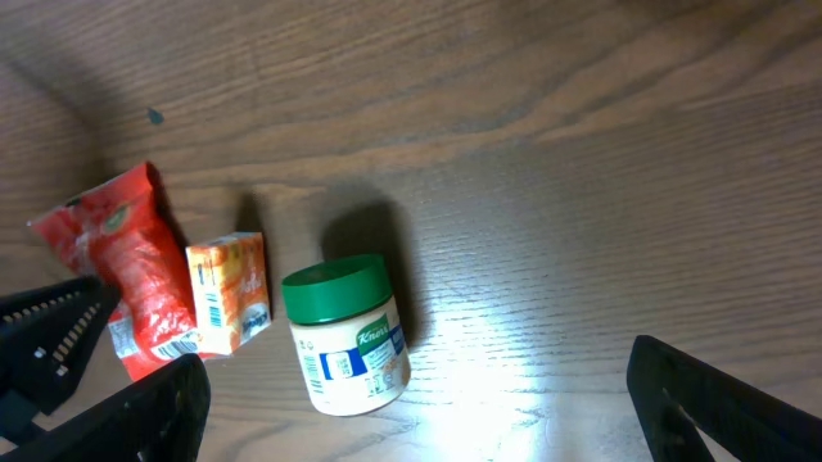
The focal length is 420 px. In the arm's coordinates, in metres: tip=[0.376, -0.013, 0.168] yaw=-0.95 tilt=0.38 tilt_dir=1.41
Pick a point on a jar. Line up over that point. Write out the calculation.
Jar: pixel (338, 295)
Going straight down, the gripper lands at: (485, 240)
Offset right in the image ~ -0.073 m
Offset up in the image ~ -0.024 m
Image right, in the arm's axes = (cos(yaw), sin(yaw)) = (cos(-0.95), sin(-0.95)) = (0.582, -0.813)
Image up, in the arm's axes = (-sin(yaw), cos(yaw)) = (0.813, 0.582)
Move = offset right * image right + offset up * image up = -0.073 * (0.582, -0.813) + (-0.024) * (0.813, 0.582) = (-0.062, 0.045) m
New position = tip + move = (0.376, -0.013) + (-0.062, 0.045) = (0.314, 0.032) m
Distance to move = sqrt((-0.062)**2 + 0.045**2) = 0.077 m
Already lined up (within 0.02 m)? 0.077 >= 0.02, so no
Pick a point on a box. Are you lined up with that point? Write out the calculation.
Box: pixel (226, 261)
Going straight down, the gripper lands at: (485, 240)
Offset right in the image ~ -0.164 m
Offset up in the image ~ -0.015 m
Image right, in the arm's axes = (cos(yaw), sin(yaw)) = (cos(-0.95), sin(-0.95)) = (0.582, -0.813)
Image up, in the arm's axes = (-sin(yaw), cos(yaw)) = (0.813, 0.582)
Move = offset right * image right + offset up * image up = -0.164 * (0.582, -0.813) + (-0.015) * (0.813, 0.582) = (-0.108, 0.125) m
New position = tip + move = (0.376, -0.013) + (-0.108, 0.125) = (0.268, 0.112) m
Distance to move = sqrt((-0.108)**2 + 0.125**2) = 0.165 m
Lined up (within 0.02 m)? 0.165 >= 0.02, so no
